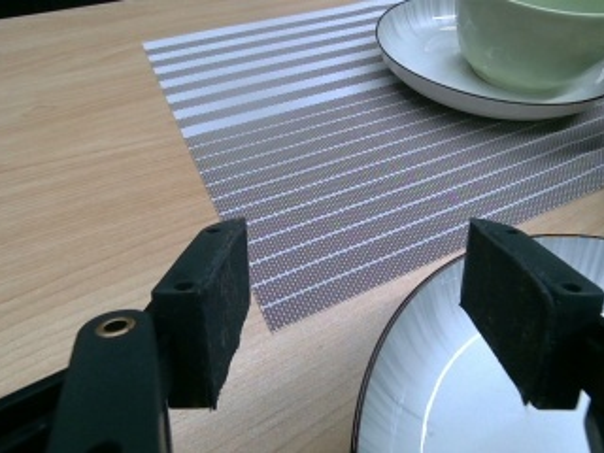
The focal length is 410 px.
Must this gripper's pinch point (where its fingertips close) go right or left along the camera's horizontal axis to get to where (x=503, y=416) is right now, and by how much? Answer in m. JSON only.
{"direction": "right", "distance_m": 0.058}

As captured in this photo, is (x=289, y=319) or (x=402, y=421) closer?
(x=402, y=421)

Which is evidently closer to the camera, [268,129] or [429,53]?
[268,129]

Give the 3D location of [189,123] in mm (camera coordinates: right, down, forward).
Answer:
(-76, -70, 281)

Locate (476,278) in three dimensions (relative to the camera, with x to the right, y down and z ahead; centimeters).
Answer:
(4.2, 1.2, 9.6)

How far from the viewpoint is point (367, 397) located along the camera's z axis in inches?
4.81

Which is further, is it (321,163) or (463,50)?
(463,50)

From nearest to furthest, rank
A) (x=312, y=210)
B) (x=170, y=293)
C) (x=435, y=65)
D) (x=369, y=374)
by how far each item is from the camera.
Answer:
(x=170, y=293)
(x=369, y=374)
(x=312, y=210)
(x=435, y=65)

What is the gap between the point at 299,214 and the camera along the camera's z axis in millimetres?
226

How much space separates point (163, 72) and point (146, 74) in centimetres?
1.3

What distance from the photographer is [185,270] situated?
77 mm

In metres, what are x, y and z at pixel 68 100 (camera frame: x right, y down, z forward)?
(-0.169, -0.091, 0.302)

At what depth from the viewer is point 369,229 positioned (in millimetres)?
219

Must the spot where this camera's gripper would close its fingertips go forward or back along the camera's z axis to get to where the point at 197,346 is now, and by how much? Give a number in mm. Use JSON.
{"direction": "back", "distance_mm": 41}

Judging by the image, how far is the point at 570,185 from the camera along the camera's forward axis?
0.238m

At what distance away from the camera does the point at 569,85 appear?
274 mm

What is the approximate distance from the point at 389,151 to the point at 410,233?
6.8 cm

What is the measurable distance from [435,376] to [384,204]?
10.6cm

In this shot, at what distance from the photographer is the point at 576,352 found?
0.227ft

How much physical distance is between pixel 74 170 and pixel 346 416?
210mm

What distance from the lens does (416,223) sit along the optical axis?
0.221m

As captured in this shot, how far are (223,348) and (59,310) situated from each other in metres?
0.144

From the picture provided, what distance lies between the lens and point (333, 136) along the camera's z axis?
0.890 feet

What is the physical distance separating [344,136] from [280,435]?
0.608ft

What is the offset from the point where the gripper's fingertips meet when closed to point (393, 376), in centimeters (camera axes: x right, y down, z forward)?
(1.6, 4.4, 2.4)

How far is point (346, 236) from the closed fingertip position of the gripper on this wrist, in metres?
0.104

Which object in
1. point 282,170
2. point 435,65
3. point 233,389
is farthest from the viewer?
point 435,65
